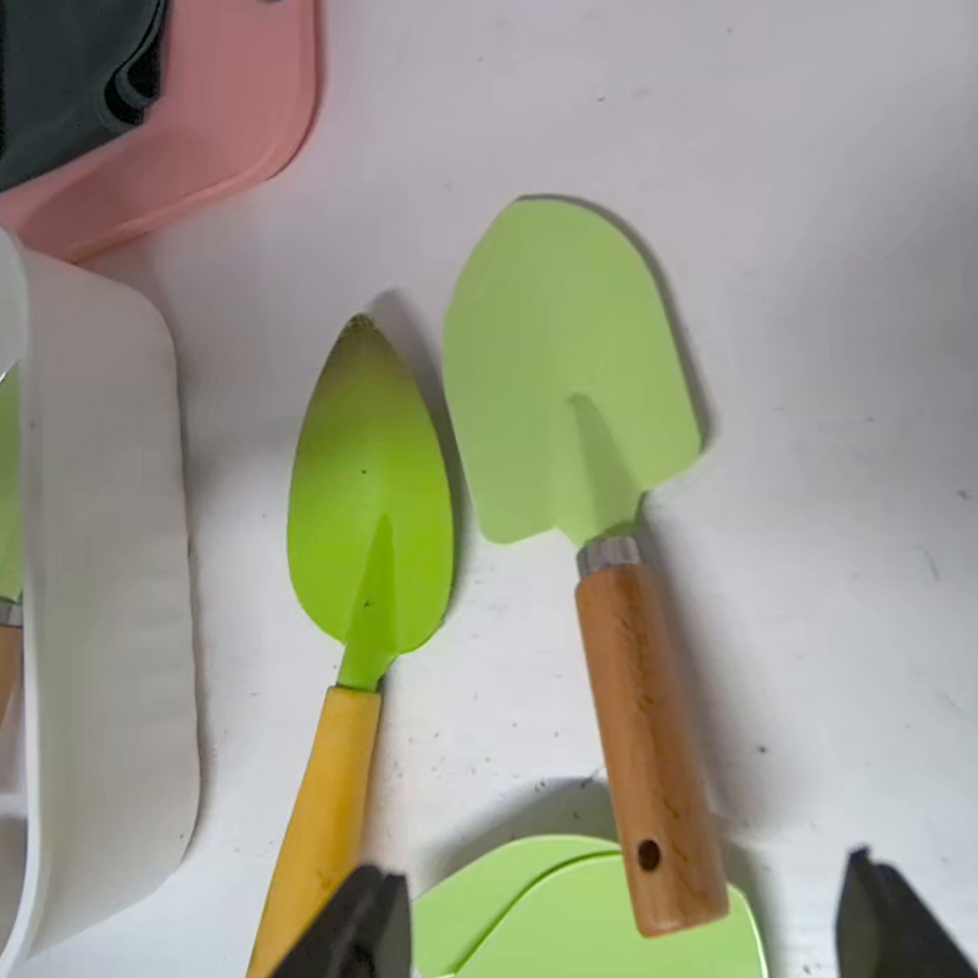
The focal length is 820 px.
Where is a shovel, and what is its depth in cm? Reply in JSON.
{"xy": [565, 371], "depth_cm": 24.7}
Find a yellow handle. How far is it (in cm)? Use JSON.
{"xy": [329, 807], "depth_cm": 25.2}
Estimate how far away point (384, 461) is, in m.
0.26
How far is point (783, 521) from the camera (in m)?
0.22
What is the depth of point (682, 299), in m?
0.24
